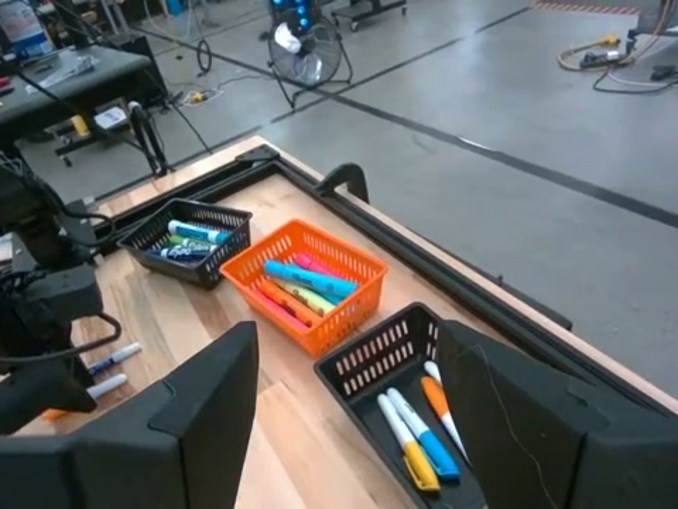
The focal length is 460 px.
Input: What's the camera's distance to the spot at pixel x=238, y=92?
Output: 3.83 metres
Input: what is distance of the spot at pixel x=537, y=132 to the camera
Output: 2.42 metres
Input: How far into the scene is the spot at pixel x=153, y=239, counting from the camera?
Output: 0.62 metres
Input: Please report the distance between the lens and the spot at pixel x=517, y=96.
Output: 2.79 metres
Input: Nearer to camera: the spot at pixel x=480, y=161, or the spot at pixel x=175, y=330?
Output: the spot at pixel x=175, y=330
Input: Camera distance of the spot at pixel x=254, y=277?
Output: 0.52 metres
